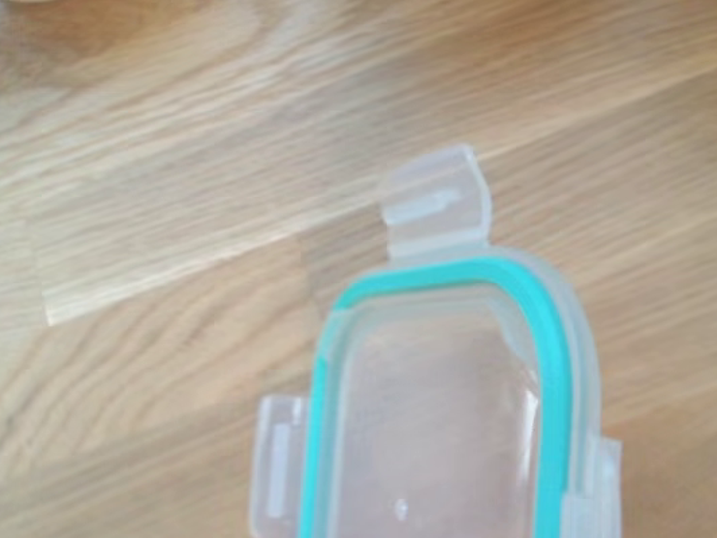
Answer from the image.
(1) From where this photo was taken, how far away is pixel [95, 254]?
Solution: about 31.3 cm
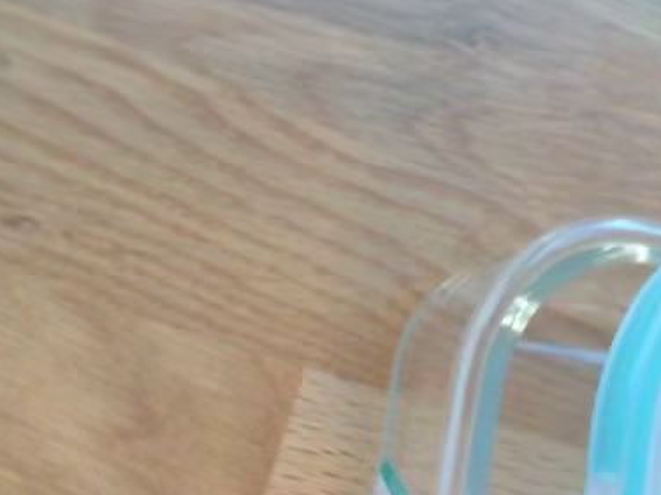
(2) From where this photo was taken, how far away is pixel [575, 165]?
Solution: about 25.4 cm
